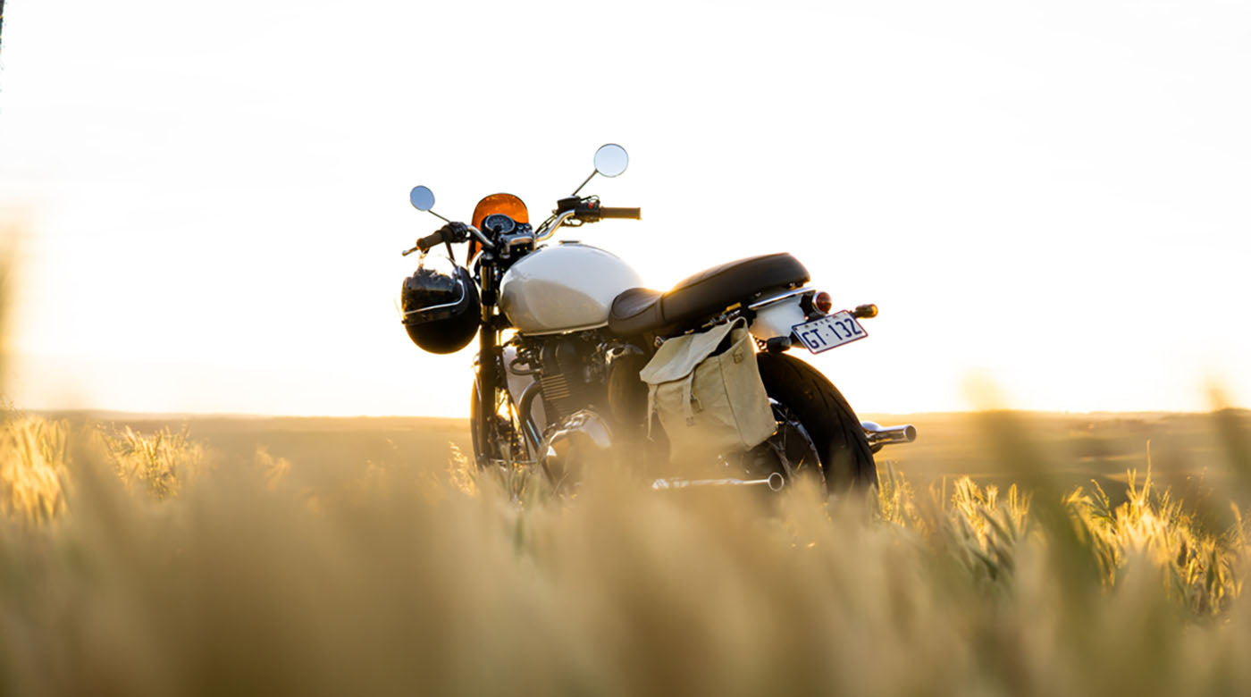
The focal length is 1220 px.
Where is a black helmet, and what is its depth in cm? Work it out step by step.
Pixel: (440, 306)
Edges: (434, 263), (447, 352)
Size in the image = √((447 - 434)² + (352 - 263)²) = 90 px
True size ≈ 29.5 cm
Depth = focal length × true size / size in the image = 1220 × 29.5 / 90 = 399.9 cm
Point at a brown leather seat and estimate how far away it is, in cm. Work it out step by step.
Pixel: (703, 293)
Edges: (608, 323), (801, 265)
Size in the image = √((801 - 608)² + (323 - 265)²) = 202 px
True size ≈ 48.7 cm
Depth = focal length × true size / size in the image = 1220 × 48.7 / 202 = 294.1 cm
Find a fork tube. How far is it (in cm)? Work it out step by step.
Pixel: (488, 343)
Edges: (488, 256), (491, 428)
Size in the image = √((491 - 488)² + (428 - 256)²) = 172 px
True size ≈ 57.6 cm
Depth = focal length × true size / size in the image = 1220 × 57.6 / 172 = 408.6 cm
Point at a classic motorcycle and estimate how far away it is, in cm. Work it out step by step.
Pixel: (615, 331)
Edges: (404, 283), (915, 433)
Size in the image = √((915 - 404)² + (433 - 283)²) = 533 px
True size ≈ 151.9 cm
Depth = focal length × true size / size in the image = 1220 × 151.9 / 533 = 347.7 cm
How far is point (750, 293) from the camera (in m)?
2.879
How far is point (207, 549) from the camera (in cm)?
108.0
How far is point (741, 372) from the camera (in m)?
2.818
